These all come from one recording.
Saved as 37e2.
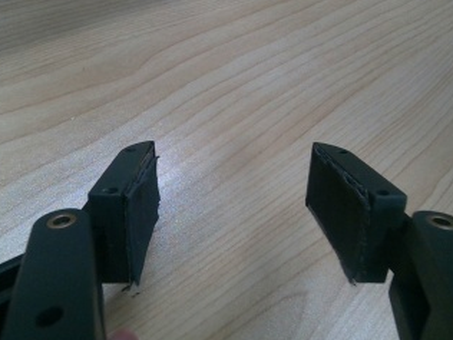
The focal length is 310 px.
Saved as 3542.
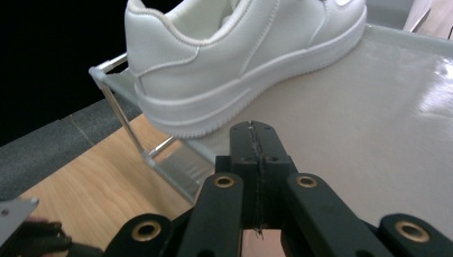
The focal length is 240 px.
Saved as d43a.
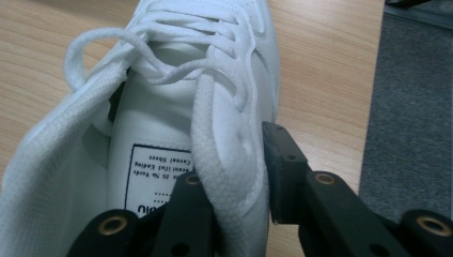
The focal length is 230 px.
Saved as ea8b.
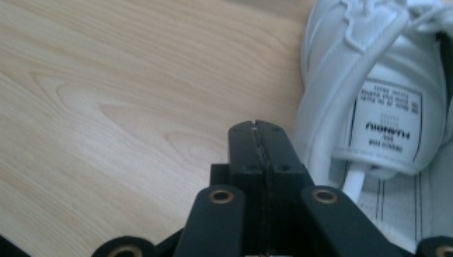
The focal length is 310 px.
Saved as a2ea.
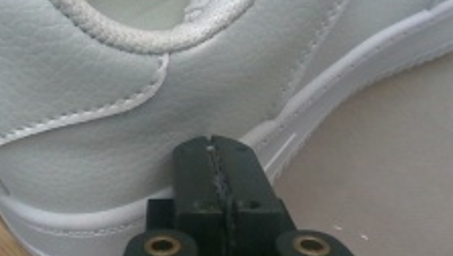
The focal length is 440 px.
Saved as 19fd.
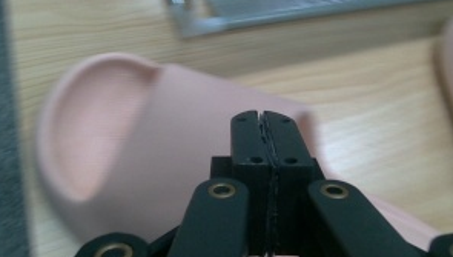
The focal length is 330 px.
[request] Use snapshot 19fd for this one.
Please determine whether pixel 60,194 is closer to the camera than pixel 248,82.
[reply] Yes
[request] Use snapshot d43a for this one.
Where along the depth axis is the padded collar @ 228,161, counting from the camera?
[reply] It's about 6.9 cm away.
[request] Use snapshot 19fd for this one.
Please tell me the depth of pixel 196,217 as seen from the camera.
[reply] Depth: 6.8 cm.
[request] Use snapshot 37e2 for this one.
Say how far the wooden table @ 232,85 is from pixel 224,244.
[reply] Estimated: 8.0 cm.
